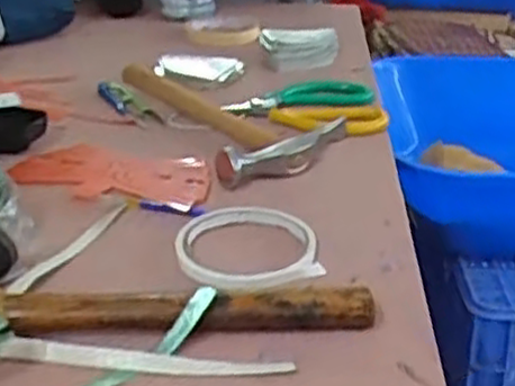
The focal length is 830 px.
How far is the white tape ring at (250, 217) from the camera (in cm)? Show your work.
Endpoints: (176, 258), (316, 237)
Physical span ≈ 8.9 cm
Span in the image = √((316 − 176)² + (258 − 237)²) = 142 px
Distance = focal length × physical span / span in the image = 830 × 8.9 / 142 = 52.0 cm
